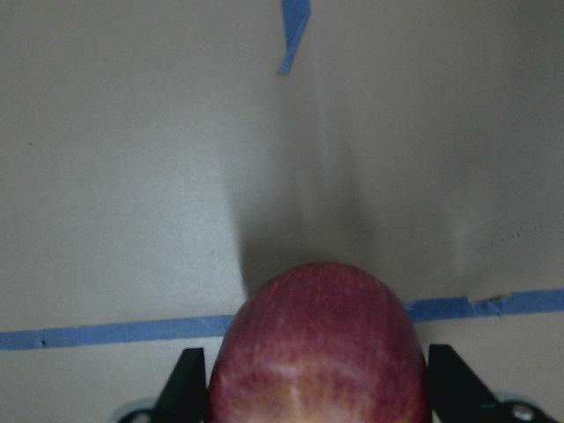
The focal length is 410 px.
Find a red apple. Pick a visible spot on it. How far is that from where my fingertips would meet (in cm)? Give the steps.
Where the fingertips would meet: at (313, 359), depth ~ 16.0 cm
Red apple: at (322, 348), depth ~ 13.0 cm
Forward = object depth - fingertip depth = 13.0 - 16.0 = -3.0 cm
Right of the fingertips ~ 0.0 cm
Down from the fingertips ~ -1.4 cm
Straight-line distance = sqrt(forward**2 + right**2 + down**2) = sqrt((-3.0)**2 + 0.0**2 + (-1.4)**2) = 3.3 cm
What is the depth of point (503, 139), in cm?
14.5
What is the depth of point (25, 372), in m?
0.200
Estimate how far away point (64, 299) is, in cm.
18.5
